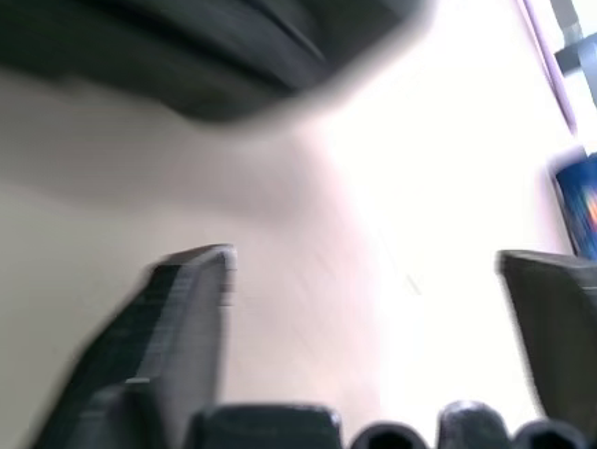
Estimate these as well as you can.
Query: How far are the point at (x=255, y=183) and the point at (x=582, y=234) from each other, in cm? Reply in plain English.
Result: Looks like 34.5 centimetres.
Query: What's the distance from my viewpoint to the point at (x=475, y=424), in cm? Reply in plain English.
Result: It's roughly 5.7 centimetres from the lens.
Query: Of the two, the point at (x=582, y=234) and the point at (x=114, y=393), which is closest to the camera? Reply in plain English.
Result: The point at (x=114, y=393), by the look of it.
Query: What's the depth to the point at (x=7, y=183), in cm? Reply in plain English.
Result: Its depth is about 10.0 centimetres.
